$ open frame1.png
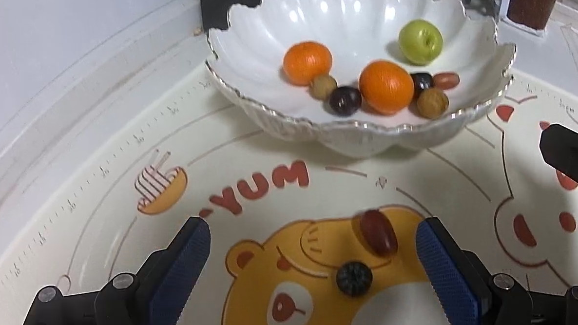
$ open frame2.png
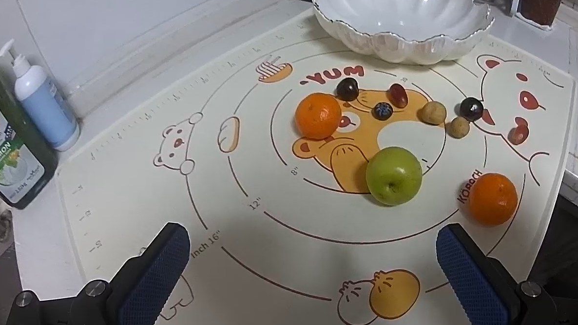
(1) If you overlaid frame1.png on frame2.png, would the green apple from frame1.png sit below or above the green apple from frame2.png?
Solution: above
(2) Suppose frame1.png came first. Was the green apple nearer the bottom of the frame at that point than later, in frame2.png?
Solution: no
